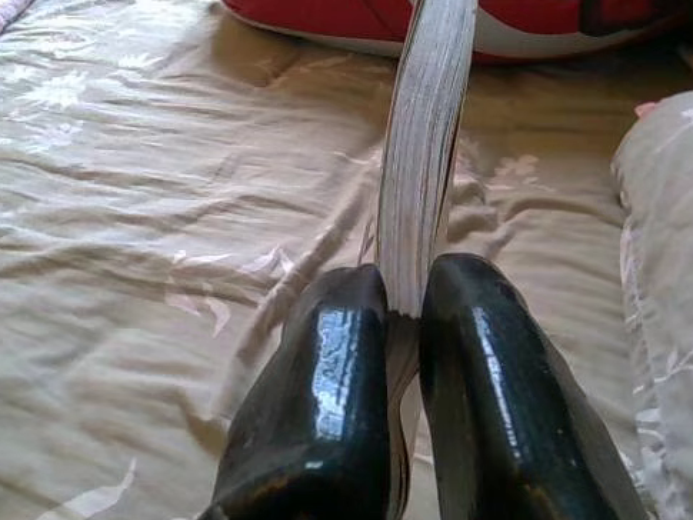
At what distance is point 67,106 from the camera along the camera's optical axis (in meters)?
0.68

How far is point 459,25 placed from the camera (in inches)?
4.09

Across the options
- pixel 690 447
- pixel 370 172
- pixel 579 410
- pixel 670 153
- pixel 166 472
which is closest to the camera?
pixel 579 410

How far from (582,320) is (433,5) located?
1.261 feet

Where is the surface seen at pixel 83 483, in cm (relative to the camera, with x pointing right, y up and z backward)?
(-16.2, -13.8, -35.8)

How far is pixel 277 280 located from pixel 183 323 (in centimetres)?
8.1

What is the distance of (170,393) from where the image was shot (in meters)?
0.40

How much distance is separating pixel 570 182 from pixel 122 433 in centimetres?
45.3

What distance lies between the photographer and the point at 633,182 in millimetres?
490

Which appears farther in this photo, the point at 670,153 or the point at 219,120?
the point at 219,120

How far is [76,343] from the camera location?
1.424ft

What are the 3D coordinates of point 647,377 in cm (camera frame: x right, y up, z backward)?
(19.5, -7.7, -36.5)

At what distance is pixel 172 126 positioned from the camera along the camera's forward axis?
64.6cm

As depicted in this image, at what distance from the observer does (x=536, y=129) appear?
24.44 inches

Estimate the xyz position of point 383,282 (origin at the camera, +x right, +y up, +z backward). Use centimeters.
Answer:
(0.5, -0.3, -8.6)

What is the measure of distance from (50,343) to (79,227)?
0.13 meters

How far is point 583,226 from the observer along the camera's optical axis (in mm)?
515

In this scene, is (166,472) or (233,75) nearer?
(166,472)

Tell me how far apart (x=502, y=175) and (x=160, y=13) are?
1.927 feet

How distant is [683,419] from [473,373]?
1.037ft

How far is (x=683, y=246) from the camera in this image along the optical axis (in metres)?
0.39

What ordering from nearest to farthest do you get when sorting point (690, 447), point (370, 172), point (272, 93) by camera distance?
point (690, 447) → point (370, 172) → point (272, 93)
